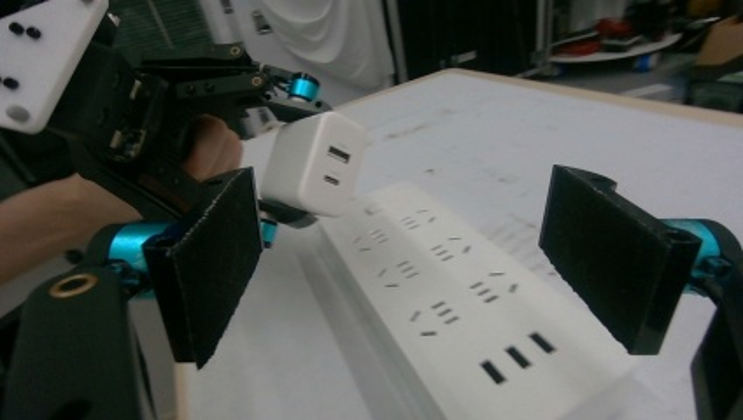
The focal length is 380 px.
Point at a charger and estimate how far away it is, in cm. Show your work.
Position in the image: (314, 165)
Edges: (301, 208), (331, 112)
Apparent span = sqrt((331 - 301)**2 + (208 - 112)**2) = 101 px
Real span ~ 4.6 cm
Distance from the camera = focal length * real span / apparent span = 380 * 4.6 / 101 = 17.3 cm
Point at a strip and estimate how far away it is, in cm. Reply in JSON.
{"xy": [438, 303], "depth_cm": 20.6}
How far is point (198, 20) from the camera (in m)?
1.839
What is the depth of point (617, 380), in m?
0.154
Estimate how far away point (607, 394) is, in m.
0.155
